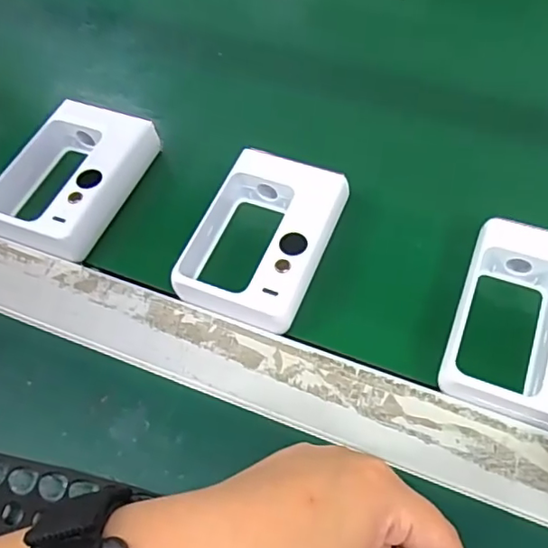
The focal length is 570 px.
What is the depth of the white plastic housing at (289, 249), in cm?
30.2
